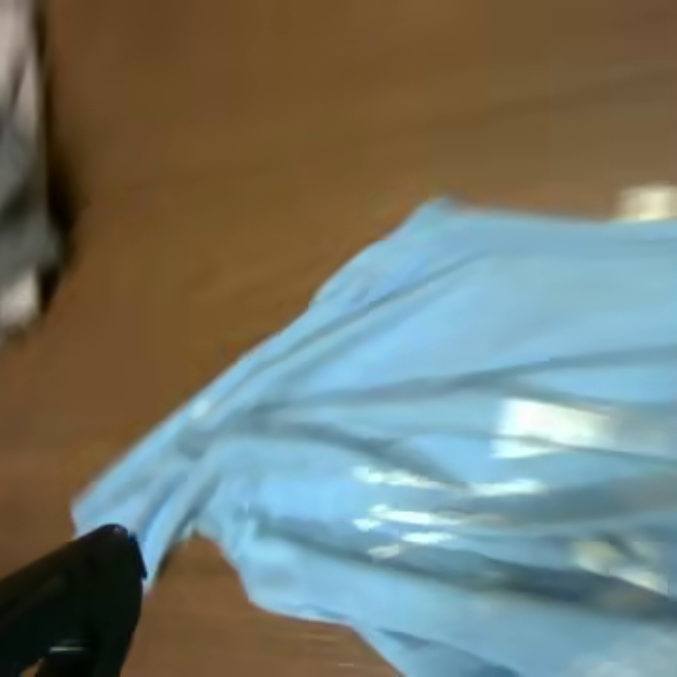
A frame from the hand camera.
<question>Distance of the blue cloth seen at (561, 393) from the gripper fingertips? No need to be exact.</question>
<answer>around 27 centimetres</answer>
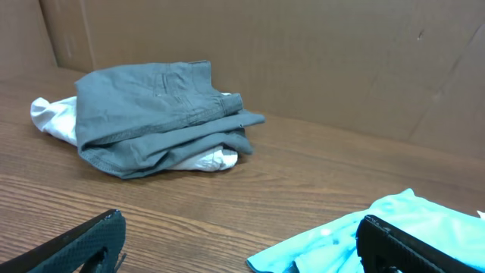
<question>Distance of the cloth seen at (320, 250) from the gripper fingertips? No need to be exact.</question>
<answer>around 22 centimetres</answer>
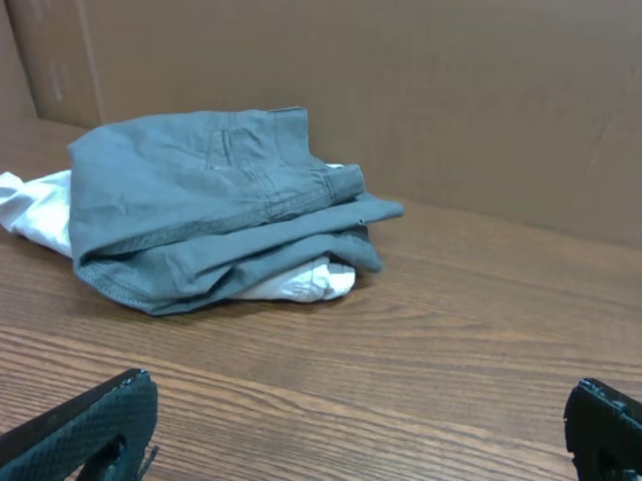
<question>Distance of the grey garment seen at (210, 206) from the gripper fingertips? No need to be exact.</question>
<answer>around 31 centimetres</answer>
